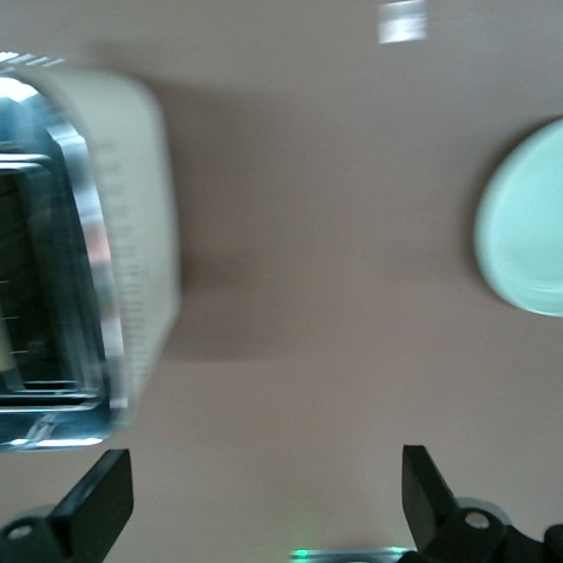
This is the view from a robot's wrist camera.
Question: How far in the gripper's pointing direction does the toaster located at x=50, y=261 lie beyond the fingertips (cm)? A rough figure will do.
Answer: Approx. 10 centimetres.

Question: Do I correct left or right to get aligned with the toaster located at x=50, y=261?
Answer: Left.

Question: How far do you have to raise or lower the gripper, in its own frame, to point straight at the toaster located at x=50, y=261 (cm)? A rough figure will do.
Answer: Up: 7 centimetres.

